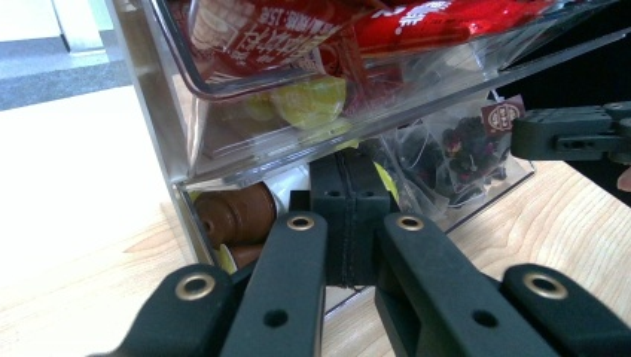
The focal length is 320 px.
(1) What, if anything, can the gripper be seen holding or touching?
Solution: It is reaching into the clear container, but no object can be clearly seen in its grip.
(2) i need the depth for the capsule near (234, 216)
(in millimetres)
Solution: 185
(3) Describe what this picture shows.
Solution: A black gripper reaches into a clear plastic organizer on a wood-grain table, with red packets above and brown capsules and sachets of dried leaves below.
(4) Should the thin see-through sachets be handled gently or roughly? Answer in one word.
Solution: Gently
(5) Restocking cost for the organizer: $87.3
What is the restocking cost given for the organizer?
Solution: $87.3
